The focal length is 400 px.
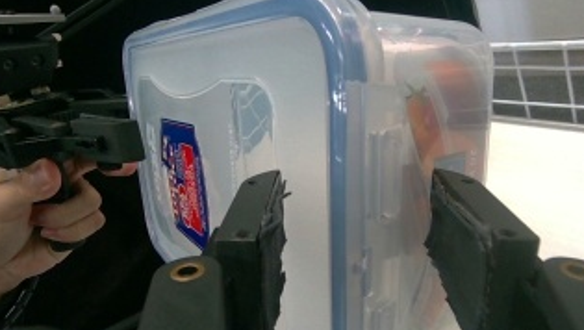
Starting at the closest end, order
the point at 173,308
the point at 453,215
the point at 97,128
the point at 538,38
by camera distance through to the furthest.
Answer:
the point at 173,308 < the point at 453,215 < the point at 97,128 < the point at 538,38

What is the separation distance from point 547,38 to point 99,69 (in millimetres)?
1636

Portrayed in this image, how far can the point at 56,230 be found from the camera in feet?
0.941

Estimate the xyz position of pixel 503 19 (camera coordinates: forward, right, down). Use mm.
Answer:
(1665, 900, -620)

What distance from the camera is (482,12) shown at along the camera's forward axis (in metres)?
1.718

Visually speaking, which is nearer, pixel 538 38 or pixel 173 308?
pixel 173 308

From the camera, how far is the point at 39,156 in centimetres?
23.2

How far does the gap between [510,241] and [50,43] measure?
30.0cm

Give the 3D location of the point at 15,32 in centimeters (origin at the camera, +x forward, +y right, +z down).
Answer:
(26.7, -17.2, -8.3)

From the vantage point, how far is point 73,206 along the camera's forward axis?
0.284 meters

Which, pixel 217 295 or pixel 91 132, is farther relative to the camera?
pixel 91 132

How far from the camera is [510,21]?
5.411 feet

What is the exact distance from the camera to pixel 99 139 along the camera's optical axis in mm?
224

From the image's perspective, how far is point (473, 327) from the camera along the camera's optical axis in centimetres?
7.5

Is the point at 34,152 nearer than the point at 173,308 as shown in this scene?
No

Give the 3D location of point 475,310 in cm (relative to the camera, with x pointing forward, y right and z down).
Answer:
(7.4, 3.5, 2.8)

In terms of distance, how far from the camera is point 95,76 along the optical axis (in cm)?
112.8

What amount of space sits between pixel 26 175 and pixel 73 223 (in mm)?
57

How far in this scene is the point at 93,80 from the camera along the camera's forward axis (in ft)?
3.707

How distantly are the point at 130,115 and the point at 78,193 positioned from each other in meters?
0.067

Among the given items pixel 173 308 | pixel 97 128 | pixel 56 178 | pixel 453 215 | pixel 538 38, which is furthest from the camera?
pixel 538 38

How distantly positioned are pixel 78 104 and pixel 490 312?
0.284 meters
